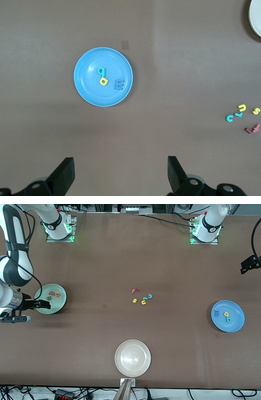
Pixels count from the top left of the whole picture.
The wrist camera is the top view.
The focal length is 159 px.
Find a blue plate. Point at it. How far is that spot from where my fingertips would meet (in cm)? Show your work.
Where the fingertips would meet: pixel (121, 159), depth ~ 16.4 cm
Blue plate: pixel (88, 89), depth ~ 55.5 cm
Forward = object depth - fingertip depth = 55.5 - 16.4 = 39.1 cm
Right of the fingertips ~ -14.2 cm
Down from the fingertips ~ -9.6 cm
Total distance = sqrt(forward**2 + right**2 + down**2) = sqrt(39.1**2 + (-14.2)**2 + (-9.6)**2) = 42.7 cm
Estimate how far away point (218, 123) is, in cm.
58.0
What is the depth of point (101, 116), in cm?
57.5
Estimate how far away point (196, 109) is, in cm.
57.2
